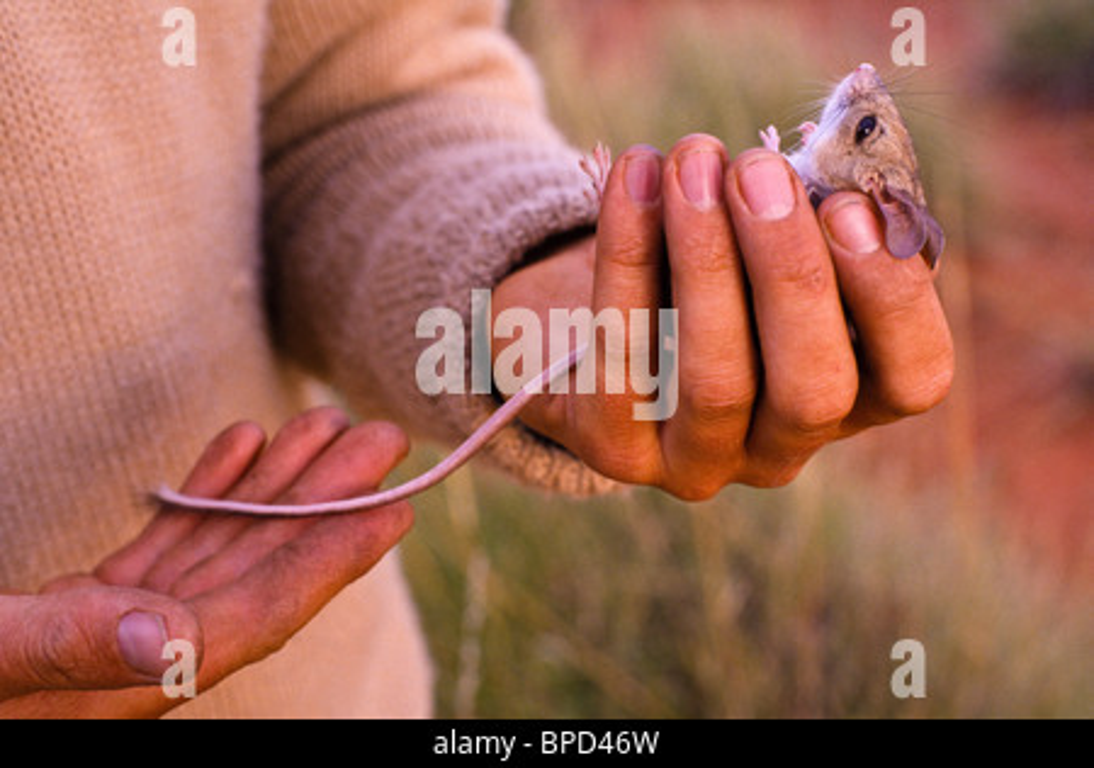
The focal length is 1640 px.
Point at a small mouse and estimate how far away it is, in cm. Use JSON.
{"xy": [825, 166], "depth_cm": 36.1}
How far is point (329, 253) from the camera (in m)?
0.494
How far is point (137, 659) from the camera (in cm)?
33.0
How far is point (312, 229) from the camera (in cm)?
50.4
